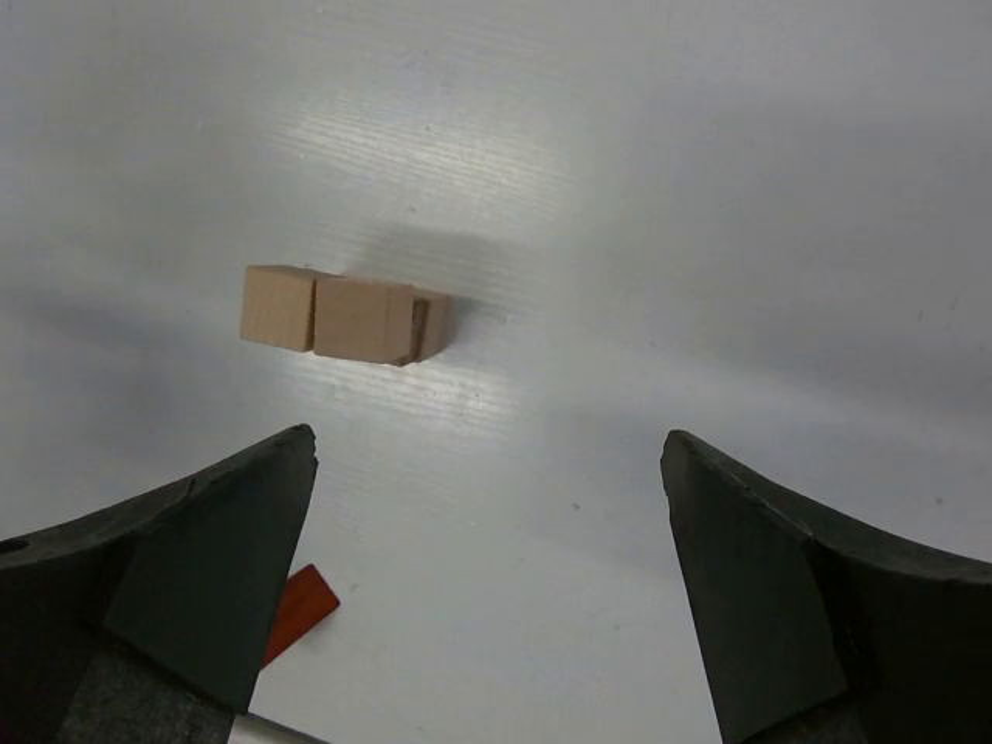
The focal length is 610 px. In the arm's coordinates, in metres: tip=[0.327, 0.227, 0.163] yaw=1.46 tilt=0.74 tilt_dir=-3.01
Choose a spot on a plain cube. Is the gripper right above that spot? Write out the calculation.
Plain cube: at (363, 318)
Going straight down, the gripper lands at: (570, 357)
Offset right in the image ~ -0.070 m
Offset up in the image ~ 0.023 m
Image right, in the arm's axes = (cos(yaw), sin(yaw)) = (cos(1.46), sin(1.46)) = (0.111, 0.994)
Image up, in the arm's axes = (-sin(yaw), cos(yaw)) = (-0.994, 0.111)
Move = offset right * image right + offset up * image up = -0.070 * (0.111, 0.994) + 0.023 * (-0.994, 0.111) = (-0.031, -0.067) m
Goal = tip + move = (0.327, 0.227) + (-0.031, -0.067) = (0.296, 0.160) m
Distance to move = sqrt((-0.031)**2 + (-0.067)**2) = 0.074 m
Lined up (within 0.02 m)? 0.074 >= 0.02, so no
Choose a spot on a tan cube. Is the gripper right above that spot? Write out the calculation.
Tan cube: at (276, 303)
Going straight down, the gripper lands at: (570, 357)
Offset right in the image ~ -0.108 m
Offset up in the image ~ 0.029 m
Image right, in the arm's axes = (cos(yaw), sin(yaw)) = (cos(1.46), sin(1.46)) = (0.111, 0.994)
Image up, in the arm's axes = (-sin(yaw), cos(yaw)) = (-0.994, 0.111)
Move = offset right * image right + offset up * image up = -0.108 * (0.111, 0.994) + 0.029 * (-0.994, 0.111) = (-0.041, -0.104) m
Goal = tip + move = (0.327, 0.227) + (-0.041, -0.104) = (0.286, 0.123) m
Distance to move = sqrt((-0.041)**2 + (-0.104)**2) = 0.112 m
Lined up (within 0.02 m)? 0.112 >= 0.02, so no
